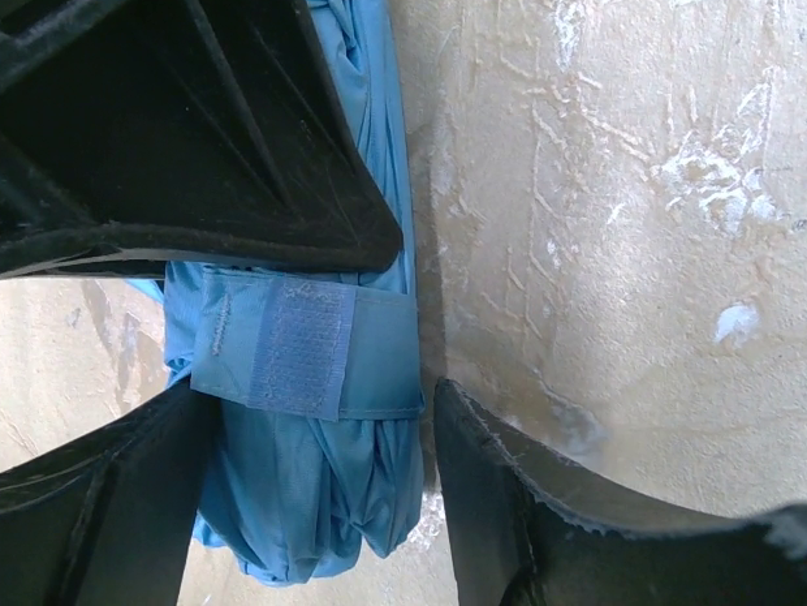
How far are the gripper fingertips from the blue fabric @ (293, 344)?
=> Around 3.0 cm to the blue fabric @ (293, 344).
